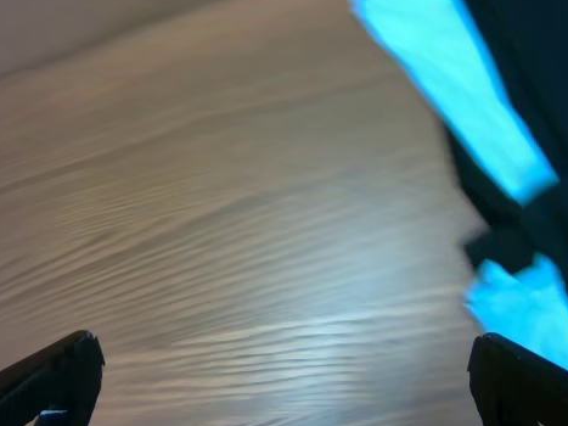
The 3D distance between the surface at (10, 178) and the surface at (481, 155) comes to 0.502 metres.
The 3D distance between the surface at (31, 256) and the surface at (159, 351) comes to 0.189 metres.
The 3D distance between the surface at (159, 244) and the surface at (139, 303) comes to 0.059 metres.
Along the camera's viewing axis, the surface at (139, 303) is 0.373 metres out.
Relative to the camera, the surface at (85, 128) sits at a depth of 0.454 metres.
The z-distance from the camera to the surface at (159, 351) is 0.354 metres.
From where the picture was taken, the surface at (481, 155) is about 0.322 metres away.
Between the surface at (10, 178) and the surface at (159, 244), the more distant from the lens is the surface at (10, 178).
